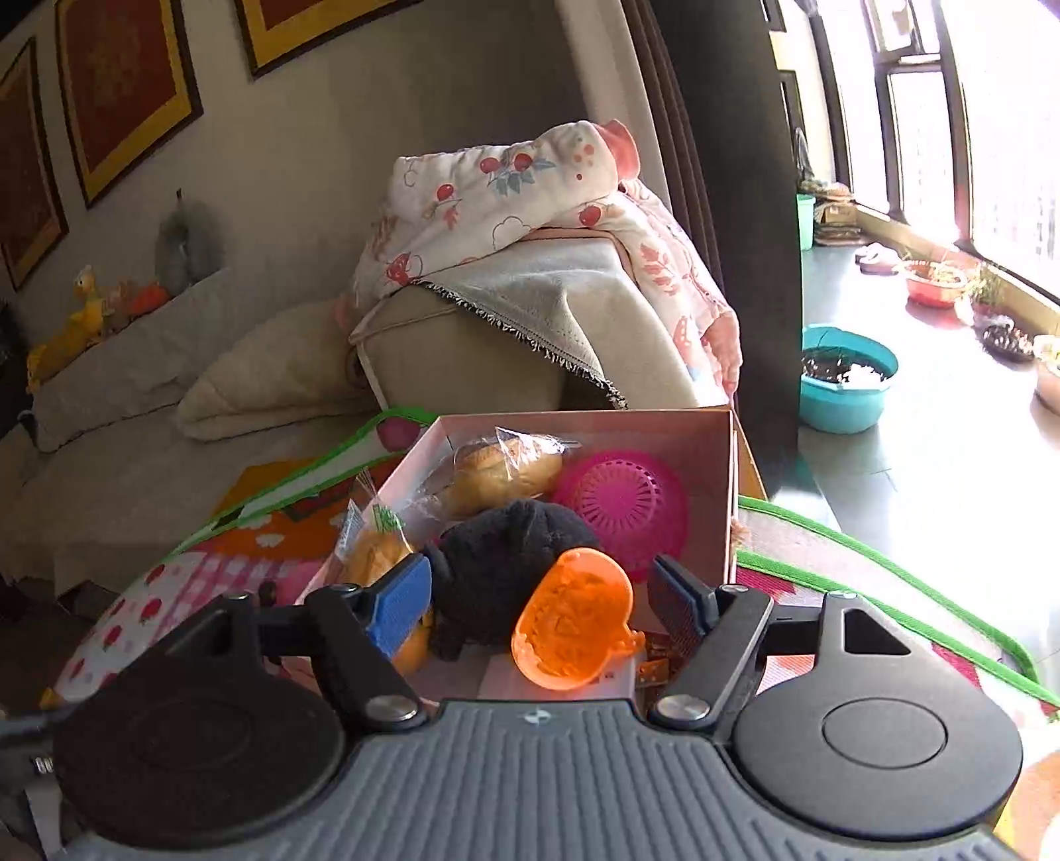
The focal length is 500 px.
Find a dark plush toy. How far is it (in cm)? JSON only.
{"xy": [487, 563], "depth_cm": 21.3}
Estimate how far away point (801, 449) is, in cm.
107.3
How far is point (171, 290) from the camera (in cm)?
114.7
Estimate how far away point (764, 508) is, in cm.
28.8
